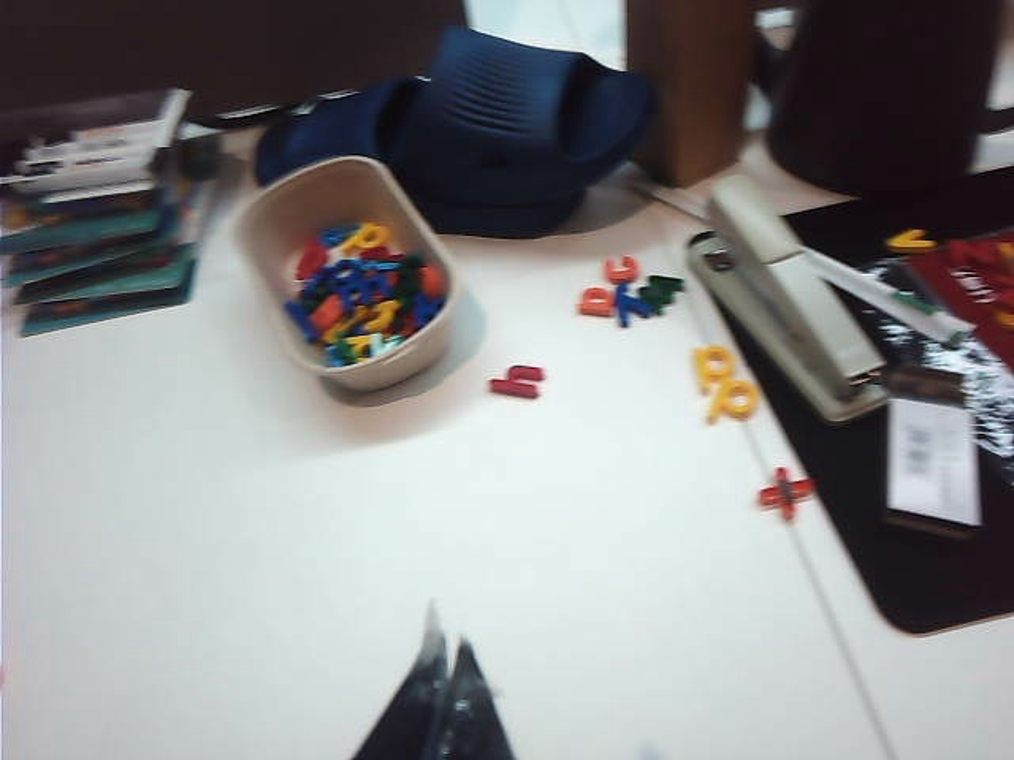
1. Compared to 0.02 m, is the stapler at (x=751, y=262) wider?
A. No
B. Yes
B
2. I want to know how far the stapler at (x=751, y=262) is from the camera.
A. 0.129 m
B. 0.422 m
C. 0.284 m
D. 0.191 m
B
